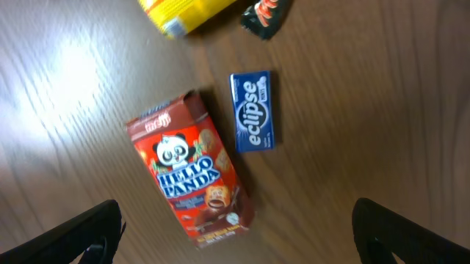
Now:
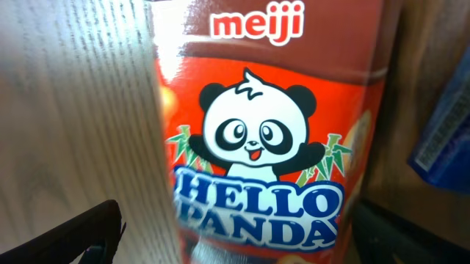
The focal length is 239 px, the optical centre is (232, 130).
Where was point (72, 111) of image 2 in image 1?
[87, 177]
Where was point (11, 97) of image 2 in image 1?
[52, 182]
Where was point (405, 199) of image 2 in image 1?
[248, 162]
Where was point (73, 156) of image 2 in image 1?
[92, 202]
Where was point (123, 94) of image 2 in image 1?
[111, 160]
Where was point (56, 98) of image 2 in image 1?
[77, 174]
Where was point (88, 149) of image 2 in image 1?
[99, 194]
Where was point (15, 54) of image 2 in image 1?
[52, 160]
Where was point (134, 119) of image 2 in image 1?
[120, 170]
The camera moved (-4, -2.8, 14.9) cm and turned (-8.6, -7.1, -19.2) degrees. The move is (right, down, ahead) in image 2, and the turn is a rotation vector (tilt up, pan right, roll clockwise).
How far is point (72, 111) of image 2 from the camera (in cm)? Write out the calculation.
Same point in image 1: (87, 177)
Lens distortion: small
Corrected for the turn = (87, 177) rotated by (8.6, 7.1, 19.2) degrees = (124, 97)
Shift in x = 124 − 72 = 52 px
Pixels from centre = 124 − 232 = -108 px
Depth = (focal length × move right − pixels from centre × move ahead) ÷ shift = (239 × (-4) − (-108) × 14.9) ÷ 52 = (-956 − (-1609.2)) ÷ 52 = 653.2 ÷ 52 = 12.6 cm
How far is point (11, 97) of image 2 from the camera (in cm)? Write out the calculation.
Same point in image 1: (52, 182)
Lens distortion: small
Corrected for the turn = (52, 182) rotated by (8.6, 7.1, 19.2) degrees = (94, 91)
Shift in x = 94 − 11 = 83 px
Pixels from centre = 94 − 232 = -138 px
Depth = (focal length × move right − pixels from centre × move ahead) ÷ shift = (239 × (-4) − (-138) × 14.9) ÷ 83 = (-956 − (-2056.2)) ÷ 83 = 1100.2 ÷ 83 = 13.3 cm
